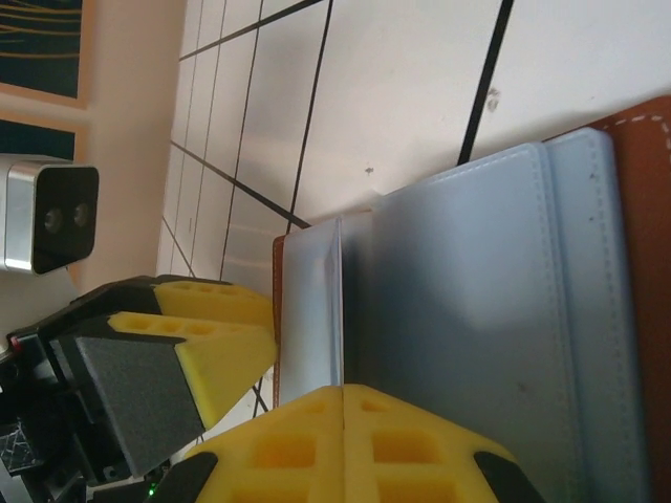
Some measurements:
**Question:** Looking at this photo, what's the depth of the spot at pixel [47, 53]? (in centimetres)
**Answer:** Roughly 49.3 cm.

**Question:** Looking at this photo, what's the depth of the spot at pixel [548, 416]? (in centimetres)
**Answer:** Roughly 7.9 cm.

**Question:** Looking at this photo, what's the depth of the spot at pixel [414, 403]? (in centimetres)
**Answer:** Roughly 11.2 cm.

